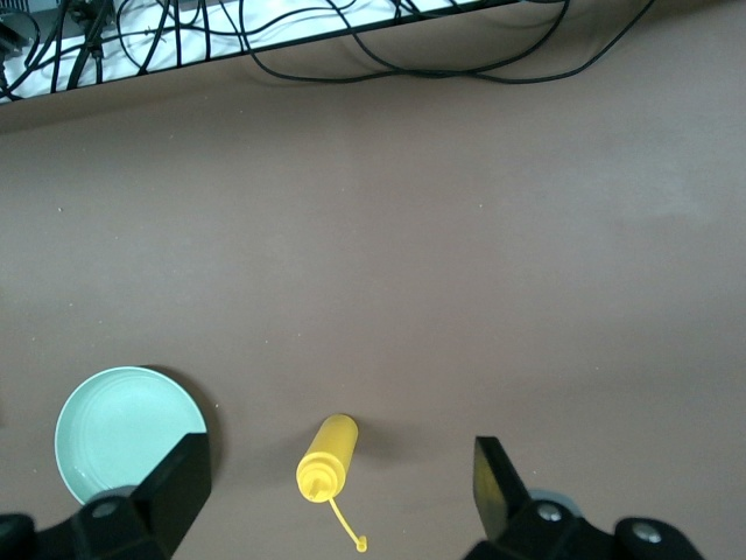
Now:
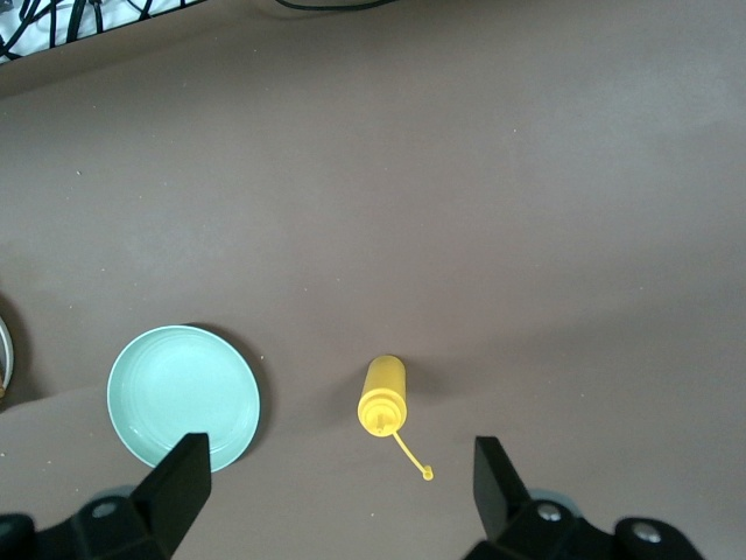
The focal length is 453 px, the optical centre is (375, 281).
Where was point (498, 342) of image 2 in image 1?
[452, 411]
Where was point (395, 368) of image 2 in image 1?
[346, 429]
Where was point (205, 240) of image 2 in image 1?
[173, 285]
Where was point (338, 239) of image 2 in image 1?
[302, 295]
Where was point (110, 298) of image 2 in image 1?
[73, 333]
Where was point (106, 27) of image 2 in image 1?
[105, 79]
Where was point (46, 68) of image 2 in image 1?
[43, 110]
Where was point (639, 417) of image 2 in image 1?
[590, 500]
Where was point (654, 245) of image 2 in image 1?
[610, 327]
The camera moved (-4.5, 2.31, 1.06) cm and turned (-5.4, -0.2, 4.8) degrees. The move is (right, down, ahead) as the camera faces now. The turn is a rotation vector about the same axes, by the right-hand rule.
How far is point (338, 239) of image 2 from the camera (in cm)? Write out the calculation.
Same point in image 1: (302, 295)
Lens distortion: small
With the camera's turn undone = (302, 295) rotated by (5.4, 0.2, -4.8) degrees = (303, 258)
Disparity in x = 303 − 338 = -35 px
Pixels from centre = 303 − 375 = -72 px
Depth = (focal length × move right − pixels from centre × move ahead) ÷ disparity = (453 × (-4.5) − (-72) × 1.06) ÷ (-35) = (-2038.5 − (-76.32)) ÷ (-35) = -1962.18 ÷ (-35) = 56.1 cm
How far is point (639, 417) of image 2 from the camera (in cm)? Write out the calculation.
Same point in image 1: (590, 500)
Lens distortion: small
With the camera's turn undone = (590, 500) rotated by (5.4, 0.2, -4.8) degrees = (599, 432)
Disparity in x = 599 − 639 = -40 px
Pixels from centre = 599 − 375 = 224 px
Depth = (focal length × move right − pixels from centre × move ahead) ÷ disparity = (453 × (-4.5) − 224 × 1.06) ÷ (-40) = (-2038.5 − 237.44) ÷ (-40) = -2275.94 ÷ (-40) = 56.9 cm
